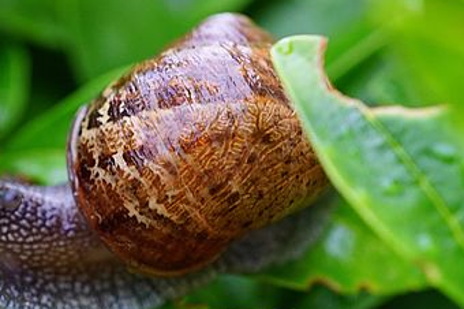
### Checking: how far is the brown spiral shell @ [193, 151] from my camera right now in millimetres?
202mm.

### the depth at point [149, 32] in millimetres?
238mm.

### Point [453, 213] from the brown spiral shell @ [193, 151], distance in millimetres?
42mm.

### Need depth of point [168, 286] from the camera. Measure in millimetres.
210mm.

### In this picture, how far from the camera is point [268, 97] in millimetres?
203mm.

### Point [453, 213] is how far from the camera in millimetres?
168mm.

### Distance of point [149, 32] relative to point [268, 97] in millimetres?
39mm.

